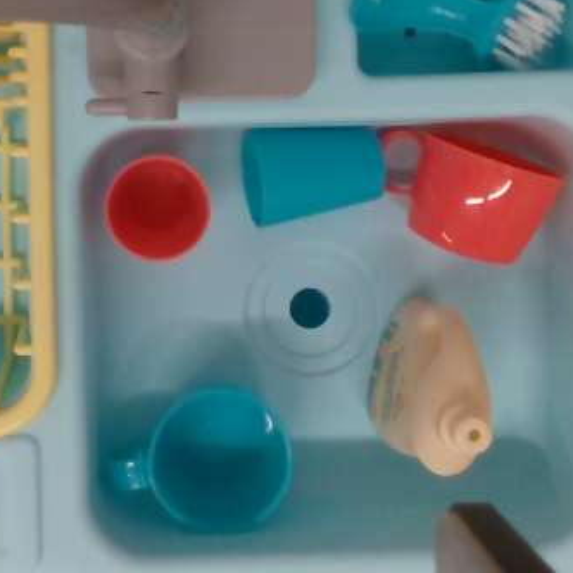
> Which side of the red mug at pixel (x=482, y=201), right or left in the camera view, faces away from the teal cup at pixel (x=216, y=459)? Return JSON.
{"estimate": "right"}
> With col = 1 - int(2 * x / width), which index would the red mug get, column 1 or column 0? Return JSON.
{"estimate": "column 0"}
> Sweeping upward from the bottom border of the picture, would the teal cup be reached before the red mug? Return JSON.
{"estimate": "yes"}
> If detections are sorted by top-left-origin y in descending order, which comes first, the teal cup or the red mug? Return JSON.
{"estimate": "the teal cup"}
